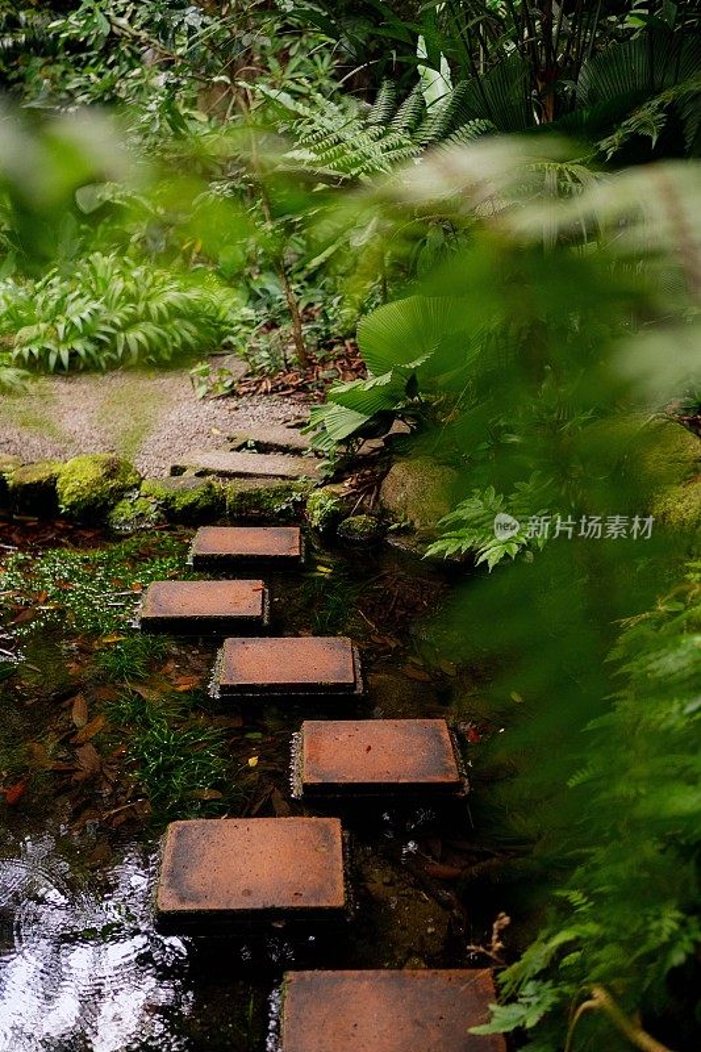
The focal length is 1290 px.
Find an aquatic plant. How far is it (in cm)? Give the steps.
Location: (175, 755)
Edges: (126, 694), (220, 812)
Apparent size = sqrt((220 - 126)**2 + (812 - 694)**2) = 151 px
Physical size ~ 36.8 cm
Depth = focal length * physical size / apparent size = 1290 * 36.8 / 151 = 314.4 cm
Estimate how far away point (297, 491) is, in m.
4.610
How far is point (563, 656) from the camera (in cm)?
173.1
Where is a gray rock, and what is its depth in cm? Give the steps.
Location: (249, 464)
Edges: (174, 464), (318, 468)
Apparent size = sqrt((318 - 174)**2 + (468 - 464)**2) = 144 px
Physical size ~ 54.2 cm
Depth = focal length * physical size / apparent size = 1290 * 54.2 / 144 = 485.5 cm
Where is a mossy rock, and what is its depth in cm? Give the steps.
Location: (266, 499)
Edges: (226, 500), (307, 497)
Apparent size = sqrt((307 - 226)**2 + (500 - 497)**2) = 81 px
Physical size ~ 28.6 cm
Depth = focal length * physical size / apparent size = 1290 * 28.6 / 81 = 455.5 cm
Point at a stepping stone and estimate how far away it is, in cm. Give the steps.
Location: (250, 872)
Edges: (158, 881), (342, 864)
Apparent size = sqrt((342 - 158)**2 + (881 - 864)**2) = 185 px
Physical size ~ 39.4 cm
Depth = focal length * physical size / apparent size = 1290 * 39.4 / 185 = 274.7 cm
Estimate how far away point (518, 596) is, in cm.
174.7
